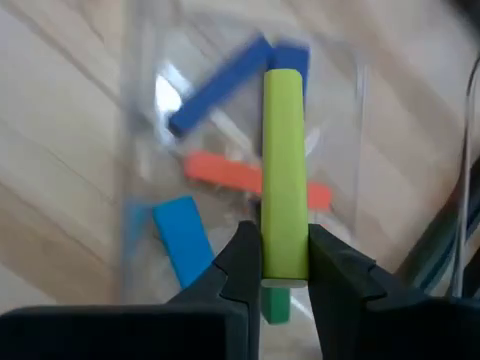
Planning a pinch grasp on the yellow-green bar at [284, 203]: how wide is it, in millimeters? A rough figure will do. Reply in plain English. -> I'd say 14 millimetres.
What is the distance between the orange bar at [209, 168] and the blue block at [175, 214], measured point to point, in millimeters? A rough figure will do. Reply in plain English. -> Somewhere around 35 millimetres.
